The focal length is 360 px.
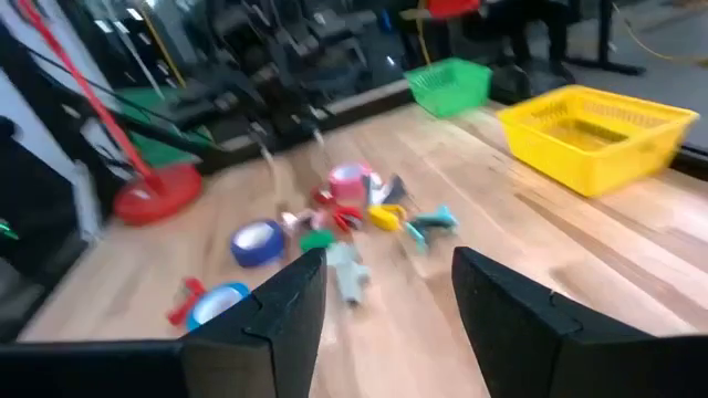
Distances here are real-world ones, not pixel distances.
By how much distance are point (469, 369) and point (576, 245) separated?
0.489ft

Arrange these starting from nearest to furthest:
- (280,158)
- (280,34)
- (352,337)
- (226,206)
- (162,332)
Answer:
1. (352,337)
2. (162,332)
3. (280,34)
4. (226,206)
5. (280,158)

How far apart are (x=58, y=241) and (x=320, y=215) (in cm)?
51.0

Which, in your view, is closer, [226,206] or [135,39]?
[226,206]

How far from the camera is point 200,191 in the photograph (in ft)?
2.136

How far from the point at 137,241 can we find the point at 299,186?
0.863ft

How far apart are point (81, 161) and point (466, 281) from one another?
746mm

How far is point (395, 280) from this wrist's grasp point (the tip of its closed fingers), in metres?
0.227

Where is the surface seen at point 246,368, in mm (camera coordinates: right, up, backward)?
(-16, -23, -49)

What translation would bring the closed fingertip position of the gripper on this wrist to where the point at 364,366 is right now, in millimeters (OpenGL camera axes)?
(-8, -105, -154)

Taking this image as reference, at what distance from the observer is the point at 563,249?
0.304 meters

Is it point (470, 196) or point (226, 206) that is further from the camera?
point (226, 206)

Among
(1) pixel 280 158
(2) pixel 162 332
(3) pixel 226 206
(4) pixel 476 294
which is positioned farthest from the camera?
(1) pixel 280 158

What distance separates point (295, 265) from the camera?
90 millimetres

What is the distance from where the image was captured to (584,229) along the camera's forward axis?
0.317 m

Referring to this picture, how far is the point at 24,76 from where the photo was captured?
1.826 ft

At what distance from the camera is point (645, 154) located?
334 millimetres

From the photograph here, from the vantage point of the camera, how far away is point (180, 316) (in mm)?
357

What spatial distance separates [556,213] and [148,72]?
3.308 m

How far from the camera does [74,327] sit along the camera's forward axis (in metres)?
0.401

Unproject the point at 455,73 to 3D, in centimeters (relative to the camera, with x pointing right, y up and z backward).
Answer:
(19.0, 25.5, -71.9)

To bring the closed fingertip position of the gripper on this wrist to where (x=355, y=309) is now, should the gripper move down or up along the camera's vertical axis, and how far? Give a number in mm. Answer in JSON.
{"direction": "down", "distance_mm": 77}

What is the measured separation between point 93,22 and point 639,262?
3.622 meters

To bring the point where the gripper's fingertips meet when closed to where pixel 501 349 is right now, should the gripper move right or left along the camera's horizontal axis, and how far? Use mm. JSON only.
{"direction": "right", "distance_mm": 20}

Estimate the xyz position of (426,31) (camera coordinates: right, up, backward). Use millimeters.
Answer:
(457, 1175, -2482)

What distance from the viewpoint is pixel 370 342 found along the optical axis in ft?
0.916

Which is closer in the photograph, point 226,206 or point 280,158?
point 226,206
